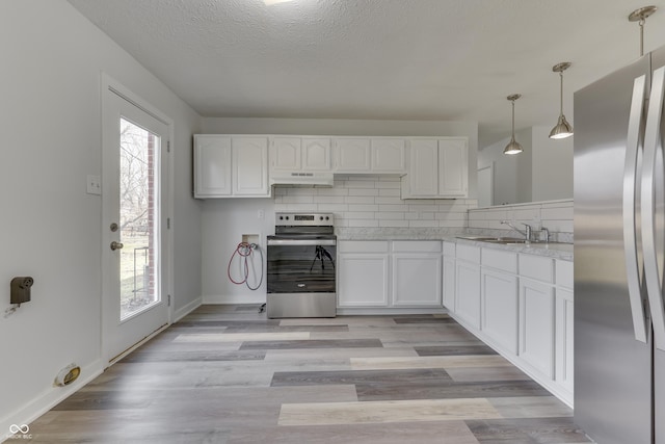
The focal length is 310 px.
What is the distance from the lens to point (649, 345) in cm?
115

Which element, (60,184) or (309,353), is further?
(309,353)

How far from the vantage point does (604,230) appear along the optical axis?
1.33 metres

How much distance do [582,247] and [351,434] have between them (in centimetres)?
143

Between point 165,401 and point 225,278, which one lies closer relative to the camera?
point 165,401

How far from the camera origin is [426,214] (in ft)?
12.8

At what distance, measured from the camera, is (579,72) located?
8.64 ft

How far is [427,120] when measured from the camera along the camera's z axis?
3.88 meters

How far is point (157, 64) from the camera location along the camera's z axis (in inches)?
99.5

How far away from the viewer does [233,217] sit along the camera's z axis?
3816 millimetres

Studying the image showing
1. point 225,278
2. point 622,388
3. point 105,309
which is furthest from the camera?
point 225,278

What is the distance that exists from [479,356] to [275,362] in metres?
1.56

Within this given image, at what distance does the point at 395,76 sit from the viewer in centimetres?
269

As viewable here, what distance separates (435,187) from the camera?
3.60 meters

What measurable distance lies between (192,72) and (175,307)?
7.37 ft

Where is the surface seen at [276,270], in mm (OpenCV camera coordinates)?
(-612, 537, 3361)

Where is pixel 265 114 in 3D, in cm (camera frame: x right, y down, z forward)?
(-81, -129, 367)

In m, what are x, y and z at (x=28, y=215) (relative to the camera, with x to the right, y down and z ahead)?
(-1.56, -0.03, 1.57)

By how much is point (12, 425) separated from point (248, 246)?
2.43 metres

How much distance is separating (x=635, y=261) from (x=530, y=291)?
0.89m

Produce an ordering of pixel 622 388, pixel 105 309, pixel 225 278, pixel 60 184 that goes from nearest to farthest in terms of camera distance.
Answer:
pixel 622 388
pixel 60 184
pixel 105 309
pixel 225 278

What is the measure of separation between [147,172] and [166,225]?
1.80 ft
